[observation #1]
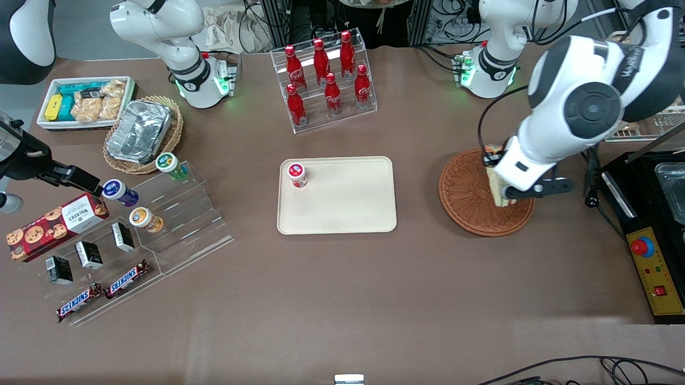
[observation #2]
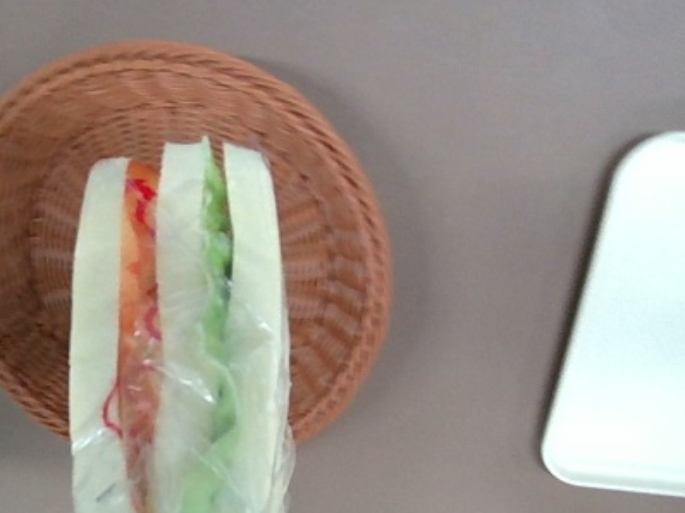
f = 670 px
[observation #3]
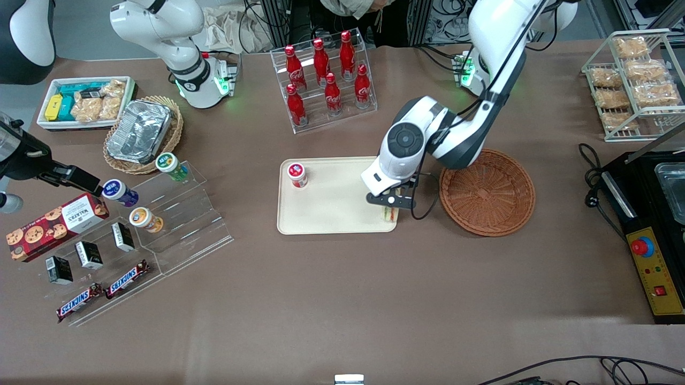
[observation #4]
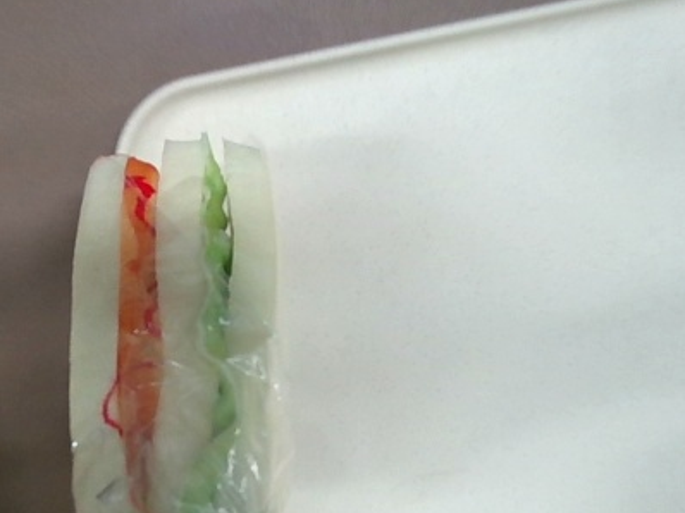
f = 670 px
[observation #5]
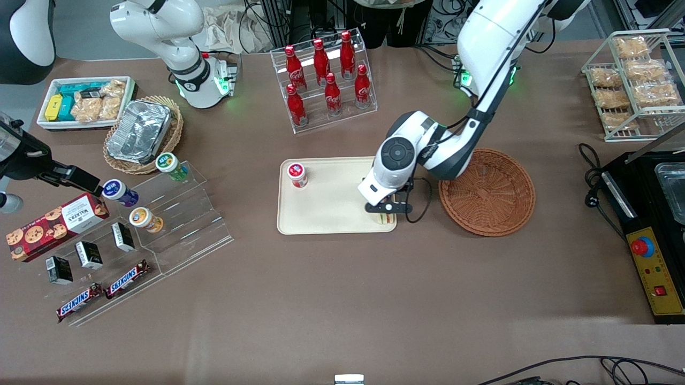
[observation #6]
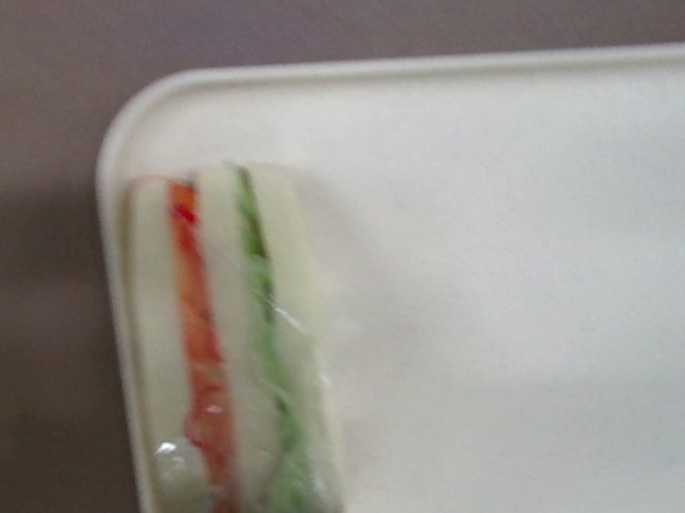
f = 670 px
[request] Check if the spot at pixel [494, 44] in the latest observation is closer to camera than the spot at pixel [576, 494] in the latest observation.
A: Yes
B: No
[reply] A: Yes
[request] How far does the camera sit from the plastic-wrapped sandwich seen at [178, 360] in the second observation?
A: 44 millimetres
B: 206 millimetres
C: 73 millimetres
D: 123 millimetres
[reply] D: 123 millimetres
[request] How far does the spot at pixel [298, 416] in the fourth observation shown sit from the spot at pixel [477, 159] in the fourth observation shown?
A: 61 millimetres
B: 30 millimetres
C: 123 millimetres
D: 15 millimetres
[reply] C: 123 millimetres
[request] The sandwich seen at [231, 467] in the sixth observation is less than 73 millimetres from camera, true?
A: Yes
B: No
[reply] B: No
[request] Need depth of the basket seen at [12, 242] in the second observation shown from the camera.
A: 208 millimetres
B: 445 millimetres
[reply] B: 445 millimetres
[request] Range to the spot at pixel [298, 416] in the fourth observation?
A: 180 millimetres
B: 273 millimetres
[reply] B: 273 millimetres
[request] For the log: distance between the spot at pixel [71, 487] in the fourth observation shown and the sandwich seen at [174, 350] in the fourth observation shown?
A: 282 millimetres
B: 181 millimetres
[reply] B: 181 millimetres
